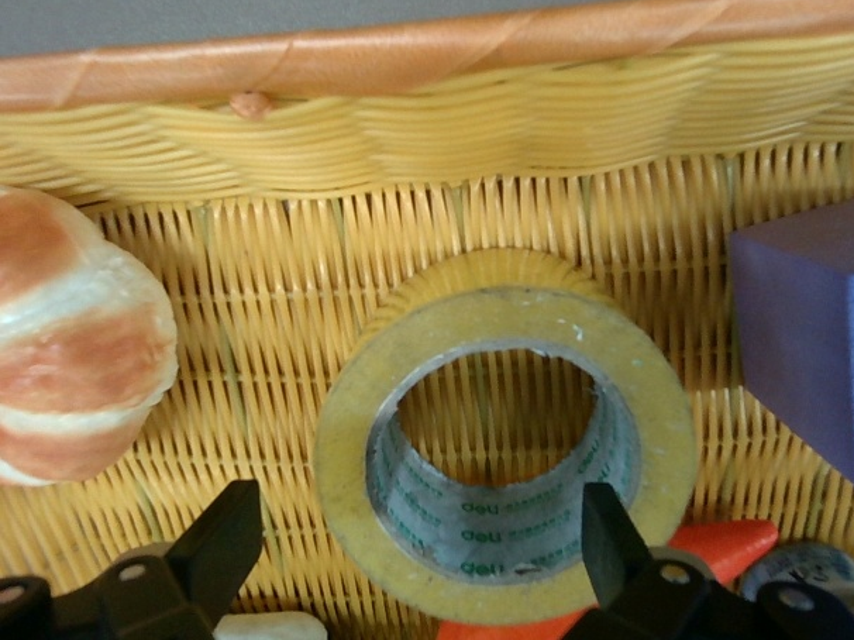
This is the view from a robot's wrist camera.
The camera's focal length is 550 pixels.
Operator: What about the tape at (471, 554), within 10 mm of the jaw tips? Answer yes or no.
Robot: no
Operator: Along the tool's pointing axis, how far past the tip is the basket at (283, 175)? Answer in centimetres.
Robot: 1.4 cm
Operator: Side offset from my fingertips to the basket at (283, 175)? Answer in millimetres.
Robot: 43 mm left
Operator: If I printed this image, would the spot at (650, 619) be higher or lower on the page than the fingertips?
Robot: lower
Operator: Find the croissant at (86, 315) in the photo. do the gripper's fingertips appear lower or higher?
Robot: lower
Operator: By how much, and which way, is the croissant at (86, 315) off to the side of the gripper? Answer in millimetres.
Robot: 93 mm left
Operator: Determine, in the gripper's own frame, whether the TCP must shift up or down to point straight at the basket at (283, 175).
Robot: up
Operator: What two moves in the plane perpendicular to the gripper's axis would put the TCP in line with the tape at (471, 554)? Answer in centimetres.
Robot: 1.6 cm right; 2.1 cm down
